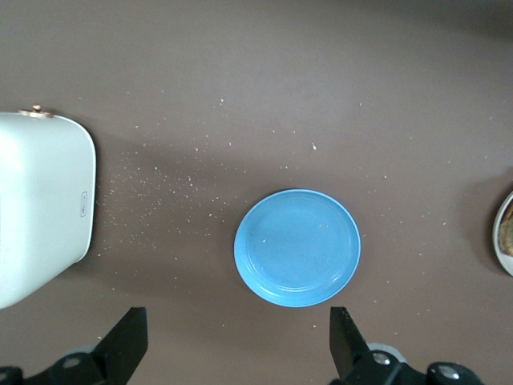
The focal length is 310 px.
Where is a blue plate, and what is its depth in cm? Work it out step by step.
Pixel: (298, 238)
Opposite edges: (253, 291), (340, 204)
Size in the image = √((340 − 253)² + (291 − 204)²) = 123 px
Physical size ≈ 19.7 cm
Depth = focal length × physical size / size in the image = 310 × 19.7 / 123 = 49.7 cm
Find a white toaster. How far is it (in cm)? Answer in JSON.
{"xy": [46, 150], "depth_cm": 35.9}
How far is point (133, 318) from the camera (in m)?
0.14
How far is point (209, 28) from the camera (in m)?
0.44
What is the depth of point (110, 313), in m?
0.54
